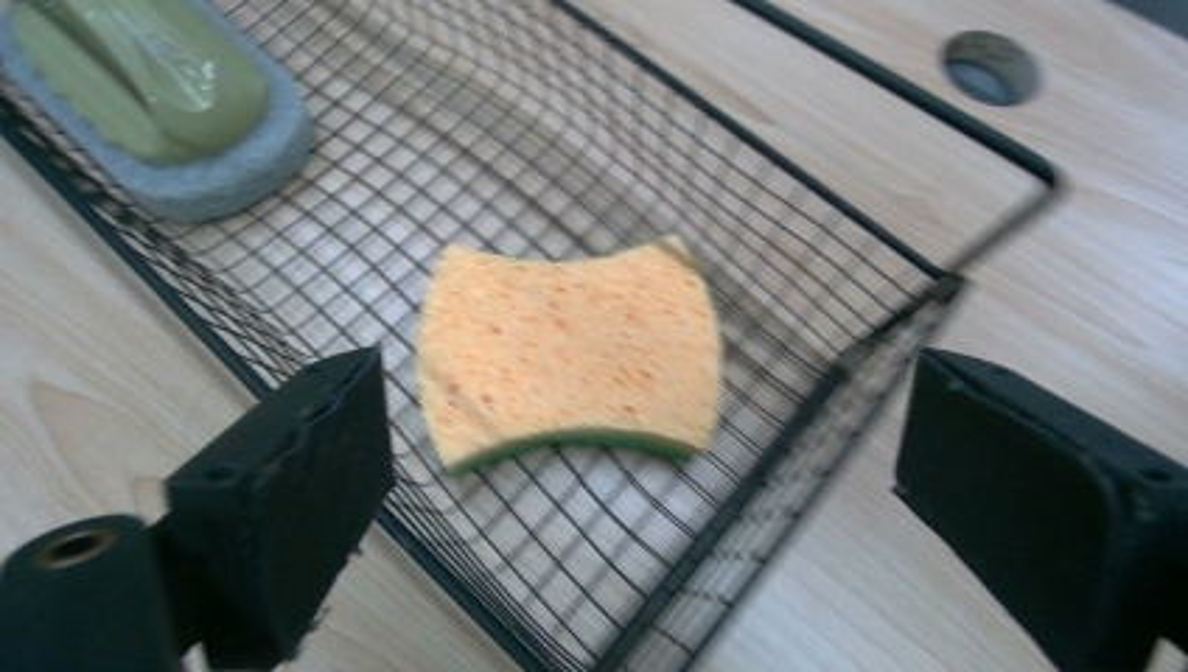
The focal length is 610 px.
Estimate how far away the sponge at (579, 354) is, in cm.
20.0
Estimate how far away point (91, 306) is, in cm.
23.1
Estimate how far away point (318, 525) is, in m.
0.071
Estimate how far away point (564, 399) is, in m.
0.193
